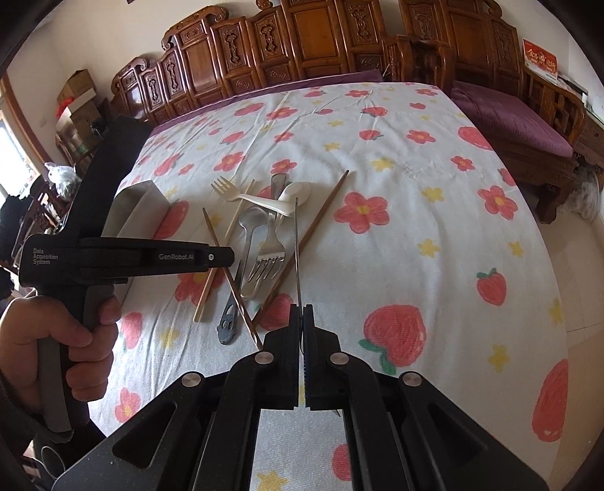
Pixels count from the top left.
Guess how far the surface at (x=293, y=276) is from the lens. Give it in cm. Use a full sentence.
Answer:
As far as I can tell, the surface at (x=293, y=276) is 20.3 centimetres from the camera.
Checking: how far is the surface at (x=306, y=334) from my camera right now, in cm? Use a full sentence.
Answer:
The distance from the camera to the surface at (x=306, y=334) is 9.8 centimetres.
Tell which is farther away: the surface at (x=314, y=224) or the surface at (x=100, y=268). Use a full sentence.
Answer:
Of the surface at (x=314, y=224) and the surface at (x=100, y=268), the one farther from the camera is the surface at (x=314, y=224).
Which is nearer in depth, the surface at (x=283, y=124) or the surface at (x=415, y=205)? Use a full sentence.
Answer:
Of the surface at (x=283, y=124) and the surface at (x=415, y=205), the camera is closer to the surface at (x=415, y=205).
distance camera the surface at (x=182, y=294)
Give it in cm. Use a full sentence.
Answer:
Along the camera's viewing axis, the surface at (x=182, y=294) is 22.1 centimetres out.
